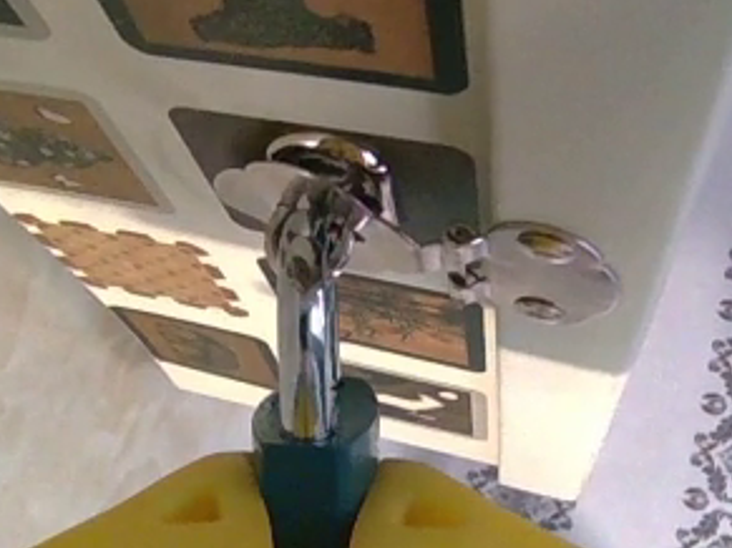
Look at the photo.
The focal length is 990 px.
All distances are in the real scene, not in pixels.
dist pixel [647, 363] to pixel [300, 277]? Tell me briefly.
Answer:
roughly 23.9 inches
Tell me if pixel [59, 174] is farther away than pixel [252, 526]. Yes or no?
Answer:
yes
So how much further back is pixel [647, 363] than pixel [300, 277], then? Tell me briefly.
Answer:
My estimate is 22.7 inches.
